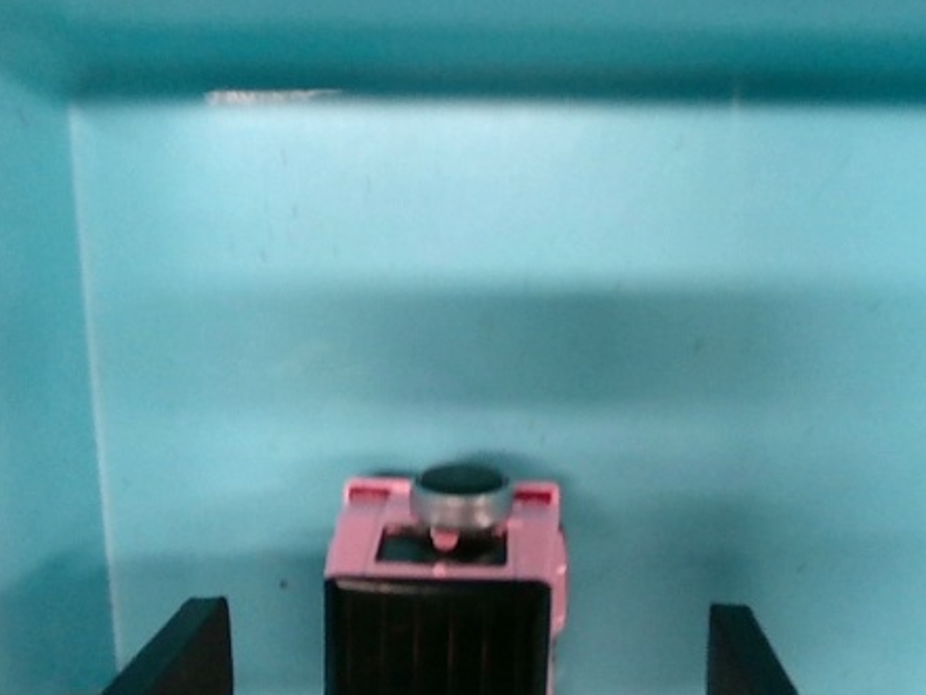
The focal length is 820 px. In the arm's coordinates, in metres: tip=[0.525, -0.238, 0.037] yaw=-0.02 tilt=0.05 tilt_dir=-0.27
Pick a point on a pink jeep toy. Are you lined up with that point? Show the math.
Pink jeep toy: at (446, 651)
Where the gripper would land: (476, 624)
Gap right in the image ≈ -0.006 m
Gap up in the image ≈ 0.000 m
Image right, in the arm's axes = (cos(yaw), sin(yaw)) = (cos(-0.02), sin(-0.02)) = (1.000, -0.020)
Image up, in the arm's axes = (-sin(yaw), cos(yaw)) = (0.020, 1.000)
Move = gap right · image right + gap up · image up = -0.006 · (1.000, -0.020) + 0.000 · (0.020, 1.000) = (-0.006, 0.000) m
Target = tip + move = (0.525, -0.238) + (-0.006, 0.000) = (0.519, -0.238) m
Distance to move = √((-0.006)² + 0.000²) = 0.006 m
Lined up (within 0.02 m)? 0.006 < 0.02, so yes
